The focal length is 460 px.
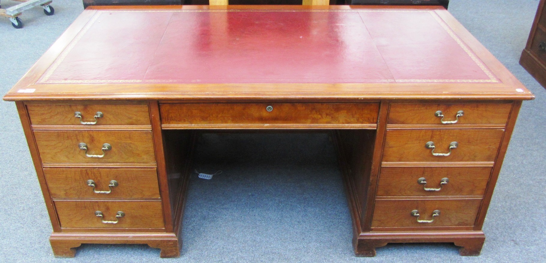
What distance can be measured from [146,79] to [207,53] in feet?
0.83

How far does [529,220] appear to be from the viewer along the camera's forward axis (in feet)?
5.93

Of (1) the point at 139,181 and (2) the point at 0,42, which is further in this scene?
(2) the point at 0,42

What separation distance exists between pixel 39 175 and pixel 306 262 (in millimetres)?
931

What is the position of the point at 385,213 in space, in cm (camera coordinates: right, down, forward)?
(39, 28, 158)

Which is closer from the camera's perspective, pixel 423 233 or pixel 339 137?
pixel 423 233

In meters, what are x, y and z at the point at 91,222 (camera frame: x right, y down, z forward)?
(-0.62, 0.31, 1.58)

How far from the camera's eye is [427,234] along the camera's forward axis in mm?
1629

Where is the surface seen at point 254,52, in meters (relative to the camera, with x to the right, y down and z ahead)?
(-0.06, -0.26, 1.54)

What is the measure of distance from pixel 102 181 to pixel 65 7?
2868 mm

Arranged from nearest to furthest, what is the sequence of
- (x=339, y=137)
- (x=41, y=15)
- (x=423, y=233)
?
1. (x=423, y=233)
2. (x=339, y=137)
3. (x=41, y=15)

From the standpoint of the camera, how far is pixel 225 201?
1.91m

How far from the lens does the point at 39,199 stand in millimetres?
1865

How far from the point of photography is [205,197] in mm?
1930

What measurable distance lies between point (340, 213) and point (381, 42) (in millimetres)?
690

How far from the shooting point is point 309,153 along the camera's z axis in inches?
87.2

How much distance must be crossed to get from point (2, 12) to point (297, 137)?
246cm

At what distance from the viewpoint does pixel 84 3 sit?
193 centimetres

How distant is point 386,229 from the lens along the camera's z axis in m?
1.62

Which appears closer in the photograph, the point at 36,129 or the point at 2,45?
the point at 36,129

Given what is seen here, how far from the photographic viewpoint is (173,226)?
161 centimetres

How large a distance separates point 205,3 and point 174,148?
2.65 feet

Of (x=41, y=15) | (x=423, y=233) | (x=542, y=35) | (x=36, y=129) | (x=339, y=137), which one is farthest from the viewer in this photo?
(x=41, y=15)
